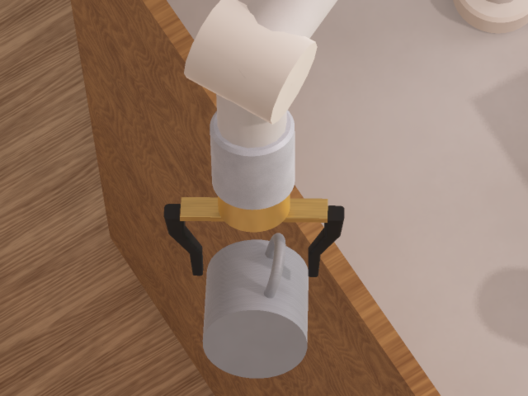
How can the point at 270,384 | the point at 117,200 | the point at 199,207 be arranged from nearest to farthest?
the point at 199,207 → the point at 270,384 → the point at 117,200

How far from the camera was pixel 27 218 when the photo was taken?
3.469 meters

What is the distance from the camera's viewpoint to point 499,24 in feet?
8.294

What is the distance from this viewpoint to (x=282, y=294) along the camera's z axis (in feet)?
6.754

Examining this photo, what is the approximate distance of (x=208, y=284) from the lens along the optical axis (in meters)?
2.099

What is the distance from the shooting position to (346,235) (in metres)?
2.473

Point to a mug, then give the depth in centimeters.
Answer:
(256,308), 203.9 centimeters

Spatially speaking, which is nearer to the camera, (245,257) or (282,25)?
(282,25)

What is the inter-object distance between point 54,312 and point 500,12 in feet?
3.644

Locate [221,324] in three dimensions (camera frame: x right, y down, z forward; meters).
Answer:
(-0.037, 0.109, 2.053)

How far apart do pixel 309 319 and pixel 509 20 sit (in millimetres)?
383

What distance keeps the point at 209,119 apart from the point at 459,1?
1.104ft

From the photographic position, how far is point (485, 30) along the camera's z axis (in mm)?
2549

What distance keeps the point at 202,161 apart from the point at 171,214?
20.26 inches

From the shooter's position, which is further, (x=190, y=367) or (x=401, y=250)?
(x=190, y=367)

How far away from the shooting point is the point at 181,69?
7.759 ft

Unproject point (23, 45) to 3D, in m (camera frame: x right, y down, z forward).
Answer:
(-0.359, -0.227, 3.565)

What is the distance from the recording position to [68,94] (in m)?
3.538
